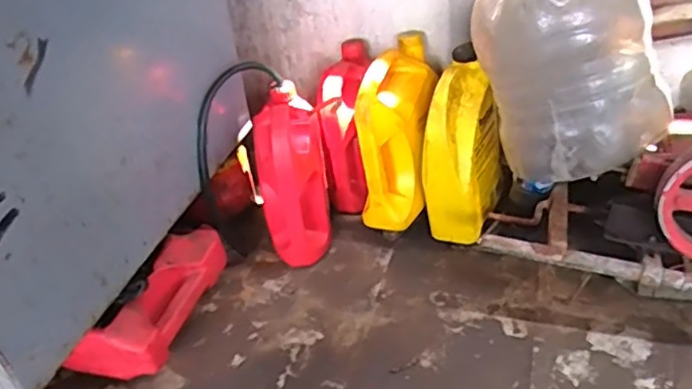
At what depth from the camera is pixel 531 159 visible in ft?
3.178

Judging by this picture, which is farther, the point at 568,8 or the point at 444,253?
the point at 444,253

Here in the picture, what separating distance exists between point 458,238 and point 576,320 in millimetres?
244

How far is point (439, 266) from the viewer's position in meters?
1.127

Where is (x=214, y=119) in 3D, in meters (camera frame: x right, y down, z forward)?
(-0.224, -0.127, 1.081)

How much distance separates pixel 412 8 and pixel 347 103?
20.3 centimetres

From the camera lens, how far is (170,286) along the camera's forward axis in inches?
40.83

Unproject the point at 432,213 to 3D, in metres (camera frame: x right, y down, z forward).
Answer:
(0.156, 0.034, 1.139)

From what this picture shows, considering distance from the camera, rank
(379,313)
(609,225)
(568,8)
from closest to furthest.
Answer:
(568,8), (609,225), (379,313)

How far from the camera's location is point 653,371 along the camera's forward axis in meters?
0.917

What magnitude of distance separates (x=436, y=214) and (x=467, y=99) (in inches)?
8.27

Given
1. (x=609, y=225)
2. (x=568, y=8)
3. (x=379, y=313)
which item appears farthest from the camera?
(x=379, y=313)

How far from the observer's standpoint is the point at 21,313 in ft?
2.384

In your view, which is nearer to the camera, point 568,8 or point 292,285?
point 568,8

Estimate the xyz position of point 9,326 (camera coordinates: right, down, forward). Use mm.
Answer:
(-378, 148, 711)

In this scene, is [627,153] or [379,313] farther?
[379,313]

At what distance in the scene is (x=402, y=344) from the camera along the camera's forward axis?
100.3cm

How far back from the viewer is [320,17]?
1200mm

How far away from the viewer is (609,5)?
2.694 feet

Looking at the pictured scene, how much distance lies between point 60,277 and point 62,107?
8.22 inches

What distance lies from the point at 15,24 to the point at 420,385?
27.88 inches

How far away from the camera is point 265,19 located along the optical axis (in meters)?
1.245

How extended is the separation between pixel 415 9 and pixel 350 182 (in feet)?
1.124
